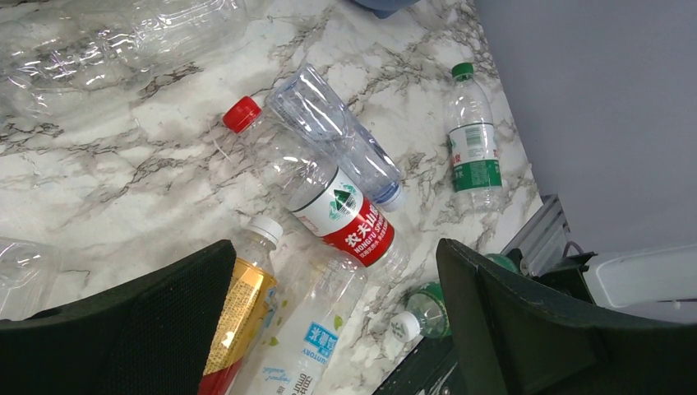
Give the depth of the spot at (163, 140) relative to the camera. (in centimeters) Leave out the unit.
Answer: 29.7
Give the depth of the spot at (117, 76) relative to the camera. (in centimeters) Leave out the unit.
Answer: 28.1
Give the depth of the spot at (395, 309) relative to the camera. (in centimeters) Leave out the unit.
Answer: 43.3
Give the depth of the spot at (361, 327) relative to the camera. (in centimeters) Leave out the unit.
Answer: 39.7
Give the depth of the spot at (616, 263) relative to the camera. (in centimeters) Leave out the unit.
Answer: 44.3
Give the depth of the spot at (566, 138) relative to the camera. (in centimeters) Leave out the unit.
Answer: 68.9
